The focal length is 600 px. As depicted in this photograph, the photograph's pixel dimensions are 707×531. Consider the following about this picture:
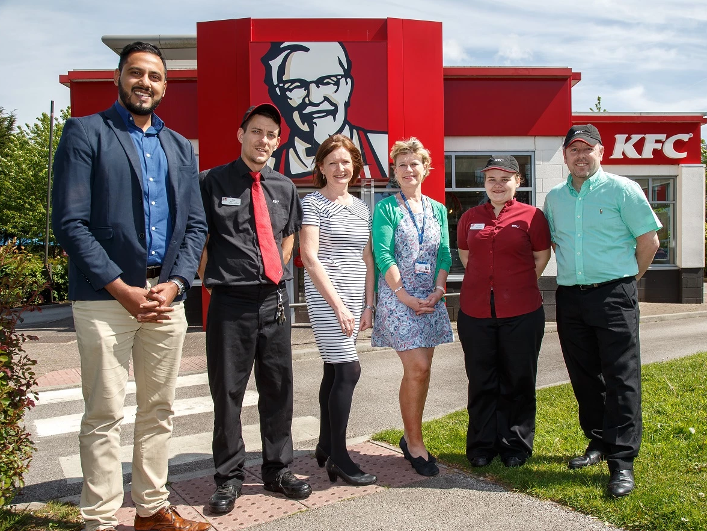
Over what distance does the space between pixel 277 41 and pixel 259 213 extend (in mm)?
9348

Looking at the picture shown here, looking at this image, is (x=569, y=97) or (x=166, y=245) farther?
(x=569, y=97)

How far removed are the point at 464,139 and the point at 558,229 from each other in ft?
32.5

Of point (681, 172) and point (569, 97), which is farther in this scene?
point (681, 172)

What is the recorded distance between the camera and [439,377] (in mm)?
7733

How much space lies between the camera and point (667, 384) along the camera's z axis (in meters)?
6.07

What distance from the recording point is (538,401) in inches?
233

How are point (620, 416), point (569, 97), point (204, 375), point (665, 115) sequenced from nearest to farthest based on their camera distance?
point (620, 416)
point (204, 375)
point (569, 97)
point (665, 115)

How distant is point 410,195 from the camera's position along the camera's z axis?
4.29m

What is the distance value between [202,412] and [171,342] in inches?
133

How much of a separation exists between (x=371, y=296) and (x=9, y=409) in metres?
2.23

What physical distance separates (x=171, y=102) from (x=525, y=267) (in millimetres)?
10802

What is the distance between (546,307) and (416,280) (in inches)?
385

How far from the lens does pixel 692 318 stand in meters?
13.9

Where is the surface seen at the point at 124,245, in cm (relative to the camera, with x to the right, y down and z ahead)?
(-115, -10, 302)

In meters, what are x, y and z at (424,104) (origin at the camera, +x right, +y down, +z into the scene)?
(1.48, -3.33, 12.47)

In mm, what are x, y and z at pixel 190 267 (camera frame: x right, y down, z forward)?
(-868, 11, 3197)

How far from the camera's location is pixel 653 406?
5.30 meters

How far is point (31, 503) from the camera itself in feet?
12.0

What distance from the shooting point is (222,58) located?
39.4 feet

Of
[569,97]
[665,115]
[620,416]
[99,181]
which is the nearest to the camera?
[99,181]

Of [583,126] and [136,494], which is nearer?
[136,494]

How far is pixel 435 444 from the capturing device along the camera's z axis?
15.1 ft
